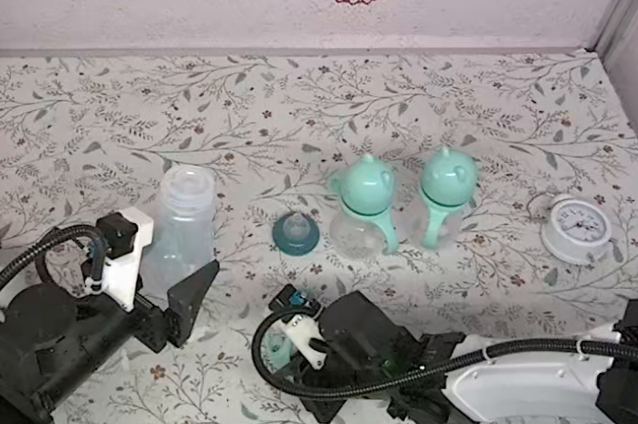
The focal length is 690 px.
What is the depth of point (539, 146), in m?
1.113
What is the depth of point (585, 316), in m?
0.926
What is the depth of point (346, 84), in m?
1.195
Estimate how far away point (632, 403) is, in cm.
45.7
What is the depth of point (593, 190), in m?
1.057
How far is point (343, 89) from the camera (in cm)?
119.2
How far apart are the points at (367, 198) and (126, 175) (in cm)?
39.9
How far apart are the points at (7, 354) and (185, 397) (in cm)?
37.4
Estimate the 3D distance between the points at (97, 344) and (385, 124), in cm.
65.9
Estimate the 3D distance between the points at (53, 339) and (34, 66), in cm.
75.3
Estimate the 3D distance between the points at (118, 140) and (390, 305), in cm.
49.5
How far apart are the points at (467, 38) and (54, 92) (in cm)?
74.9
